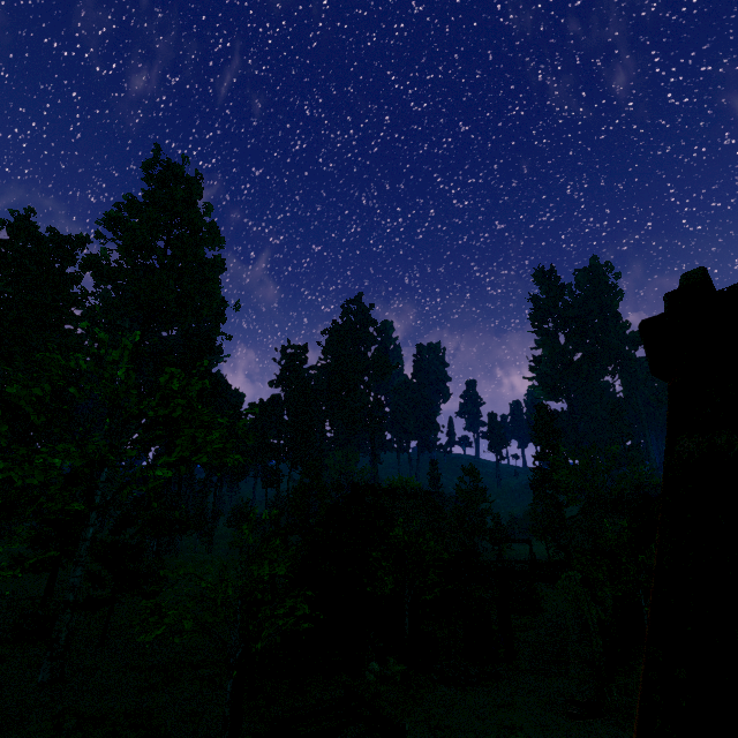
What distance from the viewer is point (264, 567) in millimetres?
8742

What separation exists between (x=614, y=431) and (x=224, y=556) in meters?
77.4

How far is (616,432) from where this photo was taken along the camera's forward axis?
7806 centimetres

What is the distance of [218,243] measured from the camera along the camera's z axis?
56.2 m

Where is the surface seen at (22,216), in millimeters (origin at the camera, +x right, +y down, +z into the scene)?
(-41818, -18439, 44531)

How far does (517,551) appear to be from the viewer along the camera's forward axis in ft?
215

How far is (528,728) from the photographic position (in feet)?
36.2

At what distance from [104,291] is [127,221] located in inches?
909

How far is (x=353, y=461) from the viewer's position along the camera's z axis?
72875mm

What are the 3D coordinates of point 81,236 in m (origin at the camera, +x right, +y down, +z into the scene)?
(-37.25, -17.10, 47.78)

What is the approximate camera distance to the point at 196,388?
16.1 metres

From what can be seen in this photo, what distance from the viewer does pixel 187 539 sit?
66.9 metres

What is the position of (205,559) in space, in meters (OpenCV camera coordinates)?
(-17.95, 20.99, 40.59)

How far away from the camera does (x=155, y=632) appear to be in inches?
312

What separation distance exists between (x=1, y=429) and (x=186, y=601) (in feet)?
62.9
